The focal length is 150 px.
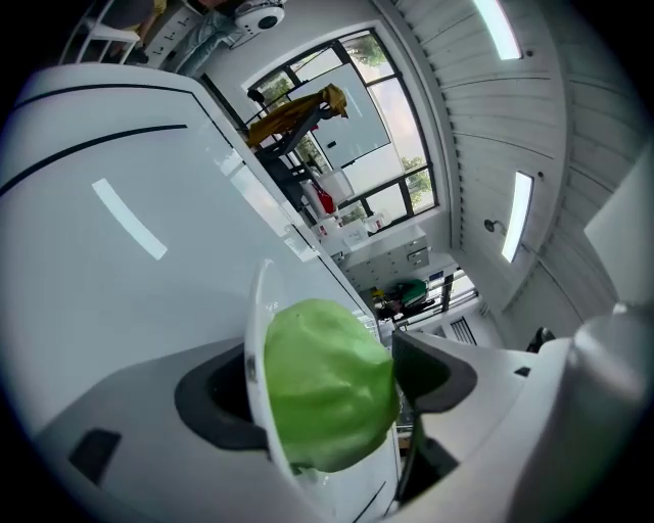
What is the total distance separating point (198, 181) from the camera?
4.81 inches

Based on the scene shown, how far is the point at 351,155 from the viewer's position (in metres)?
1.79

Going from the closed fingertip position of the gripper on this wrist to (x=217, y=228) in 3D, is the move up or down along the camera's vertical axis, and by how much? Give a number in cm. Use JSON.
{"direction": "up", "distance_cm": 8.6}

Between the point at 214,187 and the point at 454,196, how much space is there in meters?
3.47

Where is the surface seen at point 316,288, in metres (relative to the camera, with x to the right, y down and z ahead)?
(-0.023, 0.049, 0.264)

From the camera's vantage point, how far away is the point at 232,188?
0.17 meters

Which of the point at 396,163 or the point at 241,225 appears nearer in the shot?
the point at 241,225

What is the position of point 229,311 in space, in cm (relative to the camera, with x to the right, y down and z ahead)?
(-8.6, 4.4, 11.6)

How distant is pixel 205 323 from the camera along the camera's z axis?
3.67 inches

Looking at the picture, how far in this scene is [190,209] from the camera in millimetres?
109

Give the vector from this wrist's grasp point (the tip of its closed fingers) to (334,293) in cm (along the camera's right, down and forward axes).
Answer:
(0.3, 1.7, 21.2)

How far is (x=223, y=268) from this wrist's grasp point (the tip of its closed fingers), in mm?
117

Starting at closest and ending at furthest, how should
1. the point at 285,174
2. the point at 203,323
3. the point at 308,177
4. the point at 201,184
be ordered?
the point at 203,323
the point at 201,184
the point at 308,177
the point at 285,174

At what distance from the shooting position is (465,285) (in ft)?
15.29

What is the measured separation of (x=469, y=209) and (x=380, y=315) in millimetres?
3086

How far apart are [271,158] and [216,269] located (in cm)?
126.5

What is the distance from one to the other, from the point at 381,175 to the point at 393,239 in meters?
1.24

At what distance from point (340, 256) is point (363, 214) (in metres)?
1.00

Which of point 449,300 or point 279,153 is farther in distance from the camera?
point 449,300

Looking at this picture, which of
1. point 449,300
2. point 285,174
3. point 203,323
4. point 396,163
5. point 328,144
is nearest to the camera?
point 203,323

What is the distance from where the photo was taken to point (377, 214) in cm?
243.0

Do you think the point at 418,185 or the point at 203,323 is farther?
the point at 418,185

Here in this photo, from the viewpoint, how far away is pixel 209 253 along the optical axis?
0.384 feet

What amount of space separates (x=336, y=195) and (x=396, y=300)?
119.19 inches

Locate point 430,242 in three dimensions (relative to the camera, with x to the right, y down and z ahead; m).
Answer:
(2.307, -0.412, 3.143)

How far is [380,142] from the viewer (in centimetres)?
166.4

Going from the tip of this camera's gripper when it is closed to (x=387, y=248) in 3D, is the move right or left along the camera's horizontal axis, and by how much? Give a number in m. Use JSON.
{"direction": "right", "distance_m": 1.090}
